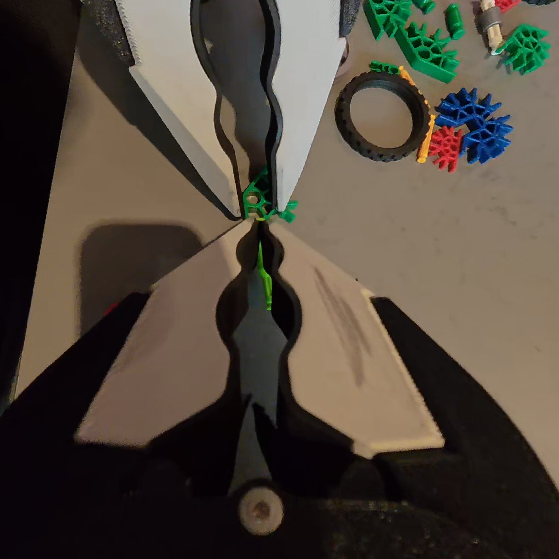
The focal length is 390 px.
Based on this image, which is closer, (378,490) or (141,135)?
(378,490)

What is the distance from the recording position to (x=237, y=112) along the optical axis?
0.173 meters

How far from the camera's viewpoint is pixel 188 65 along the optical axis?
112 mm

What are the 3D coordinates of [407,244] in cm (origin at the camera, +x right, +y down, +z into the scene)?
(5.7, -1.7, 17.5)

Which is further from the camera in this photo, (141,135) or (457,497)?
(141,135)

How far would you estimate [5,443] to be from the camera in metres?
0.062

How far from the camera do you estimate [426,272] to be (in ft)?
0.572

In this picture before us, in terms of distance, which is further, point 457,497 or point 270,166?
point 270,166

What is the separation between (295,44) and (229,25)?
89 millimetres

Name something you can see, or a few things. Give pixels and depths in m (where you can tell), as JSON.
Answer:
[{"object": "green connector", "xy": [257, 198], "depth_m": 0.165}, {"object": "thin light-green rod", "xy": [265, 278]}]

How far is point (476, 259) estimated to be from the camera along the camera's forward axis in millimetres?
180

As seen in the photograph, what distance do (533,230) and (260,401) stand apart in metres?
0.151

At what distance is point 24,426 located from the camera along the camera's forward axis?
65 millimetres

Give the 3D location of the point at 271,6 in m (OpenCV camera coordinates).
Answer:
(-0.003, -0.079, 0.107)

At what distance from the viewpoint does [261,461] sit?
147 mm

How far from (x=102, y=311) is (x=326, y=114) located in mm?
133

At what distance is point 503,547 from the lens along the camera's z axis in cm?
5.4
